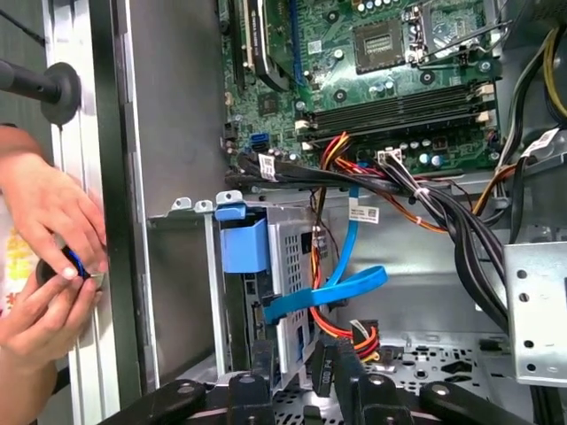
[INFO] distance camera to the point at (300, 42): 0.335m.
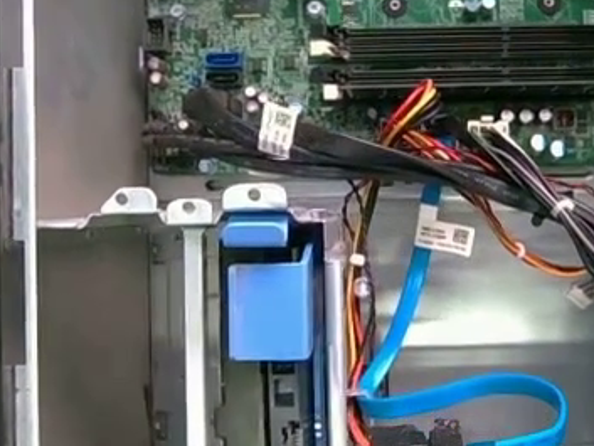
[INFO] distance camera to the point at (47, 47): 0.236m.
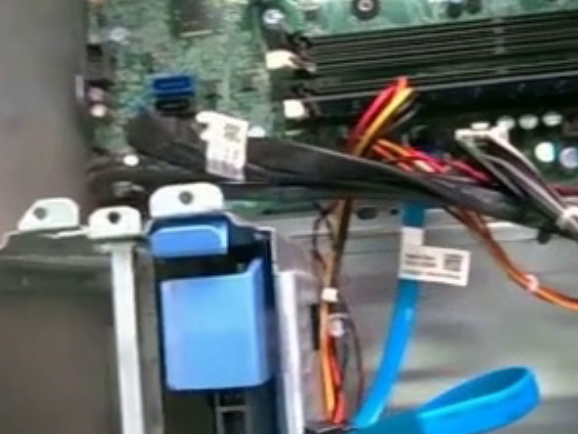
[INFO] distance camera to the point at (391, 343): 0.270m.
